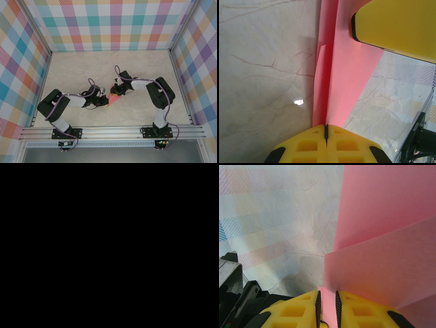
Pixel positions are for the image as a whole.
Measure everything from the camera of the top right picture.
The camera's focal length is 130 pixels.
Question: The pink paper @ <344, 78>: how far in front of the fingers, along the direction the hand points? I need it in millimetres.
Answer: 25 mm from the fingertips.

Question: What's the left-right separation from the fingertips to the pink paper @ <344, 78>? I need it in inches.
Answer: Around 0.5 in right.

